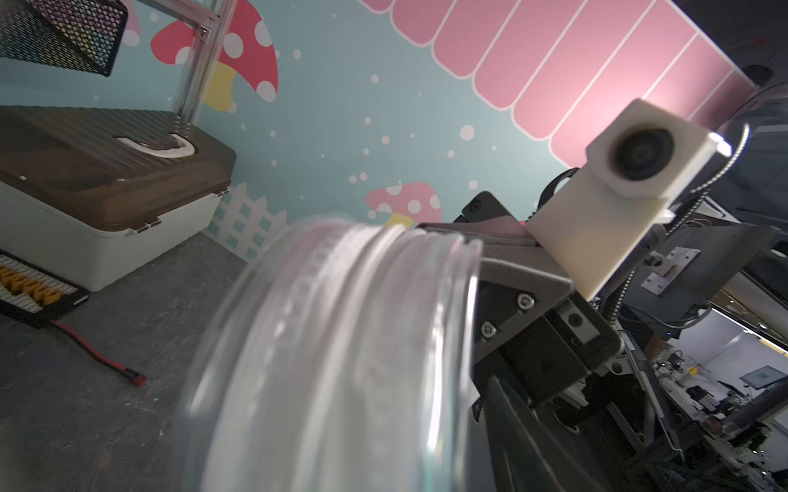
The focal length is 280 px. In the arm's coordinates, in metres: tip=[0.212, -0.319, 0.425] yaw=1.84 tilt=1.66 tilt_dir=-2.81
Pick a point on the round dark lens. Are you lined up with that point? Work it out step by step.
Round dark lens: at (640, 153)
Going straight down, the gripper lands: below the picture
Gap right in the picture ≈ 0.046 m
Gap up in the picture ≈ 0.045 m
Picture right, in the arm's axes = (cos(yaw), sin(yaw)) = (cos(1.84), sin(1.84)) = (-0.266, 0.964)
Picture up, in the arm's axes = (-sin(yaw), cos(yaw)) = (-0.964, -0.266)
Move = gap right * picture right + gap up * picture up = 0.046 * (-0.266, 0.964) + 0.045 * (-0.964, -0.266) = (-0.056, 0.032) m
Target = tip + move = (0.212, -0.319) + (-0.056, 0.032) = (0.156, -0.287) m
Length of the move = sqrt((-0.056)^2 + 0.032^2) = 0.064 m
Lined up (within 0.02 m)? 0.064 >= 0.02, so no
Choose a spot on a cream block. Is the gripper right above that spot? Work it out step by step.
Cream block: at (596, 231)
Going straight down, the gripper lands: below the picture
Gap right in the picture ≈ 0.061 m
Gap up in the picture ≈ 0.054 m
Picture right, in the arm's axes = (cos(yaw), sin(yaw)) = (cos(1.84), sin(1.84)) = (-0.266, 0.964)
Picture up, in the arm's axes = (-sin(yaw), cos(yaw)) = (-0.964, -0.266)
Move = gap right * picture right + gap up * picture up = 0.061 * (-0.266, 0.964) + 0.054 * (-0.964, -0.266) = (-0.068, 0.044) m
Target = tip + move = (0.212, -0.319) + (-0.068, 0.044) = (0.144, -0.275) m
Length of the move = sqrt((-0.068)^2 + 0.044^2) = 0.081 m
Lined up (within 0.02 m)? 0.081 >= 0.02, so no
